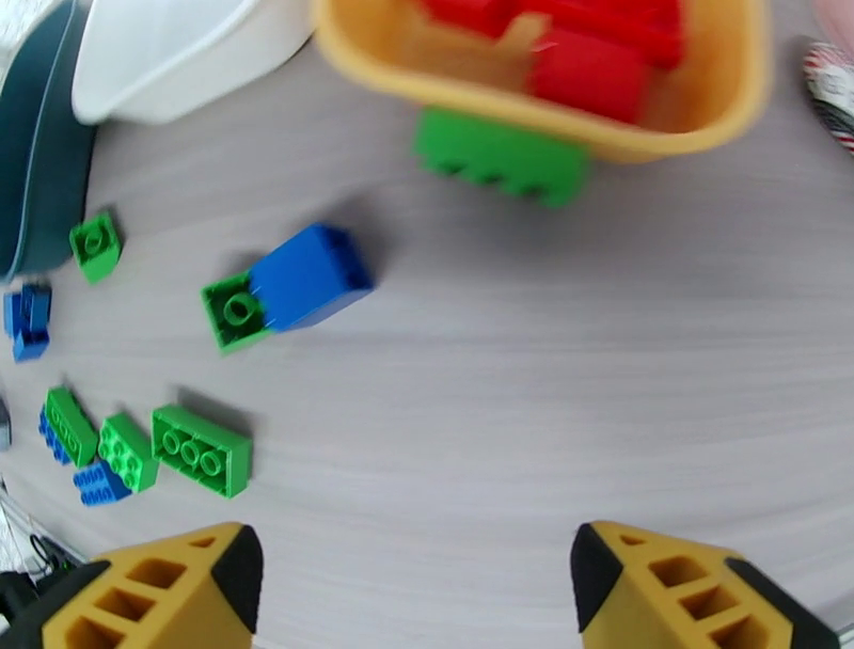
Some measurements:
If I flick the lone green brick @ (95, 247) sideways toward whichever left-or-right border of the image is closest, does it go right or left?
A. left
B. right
A
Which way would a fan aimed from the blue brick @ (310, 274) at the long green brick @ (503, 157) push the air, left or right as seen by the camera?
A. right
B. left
A
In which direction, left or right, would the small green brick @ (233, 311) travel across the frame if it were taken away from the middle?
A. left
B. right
A
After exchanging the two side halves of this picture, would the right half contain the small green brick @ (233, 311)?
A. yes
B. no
A
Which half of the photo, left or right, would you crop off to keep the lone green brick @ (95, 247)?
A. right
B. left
A
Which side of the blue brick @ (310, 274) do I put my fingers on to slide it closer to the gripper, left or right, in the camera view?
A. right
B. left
B
